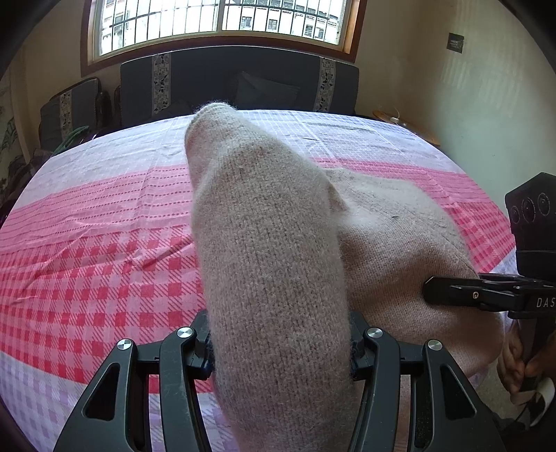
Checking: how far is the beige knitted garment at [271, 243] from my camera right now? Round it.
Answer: Roughly 0.09 m
